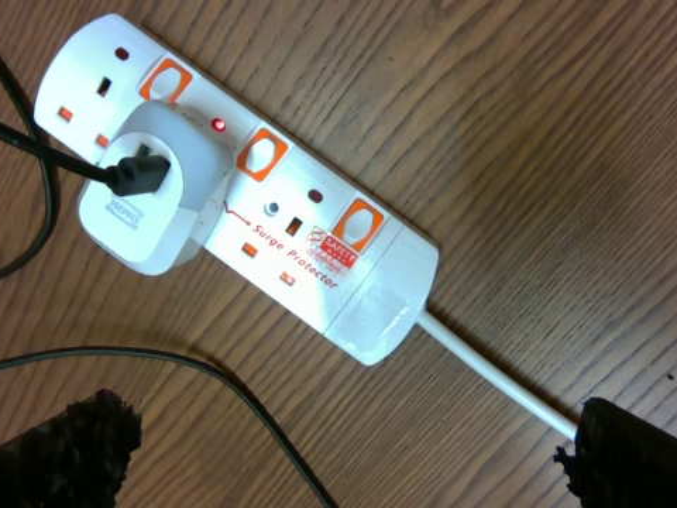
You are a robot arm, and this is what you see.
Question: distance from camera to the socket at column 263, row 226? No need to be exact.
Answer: 21cm

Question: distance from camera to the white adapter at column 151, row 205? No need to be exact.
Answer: 18cm

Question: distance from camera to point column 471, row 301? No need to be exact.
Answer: 23cm

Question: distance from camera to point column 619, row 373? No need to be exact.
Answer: 22cm

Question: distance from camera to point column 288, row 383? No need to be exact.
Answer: 26cm

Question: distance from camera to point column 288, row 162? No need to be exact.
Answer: 21cm

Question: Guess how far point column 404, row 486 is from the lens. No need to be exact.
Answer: 26cm

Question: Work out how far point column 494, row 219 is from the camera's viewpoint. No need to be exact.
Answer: 22cm

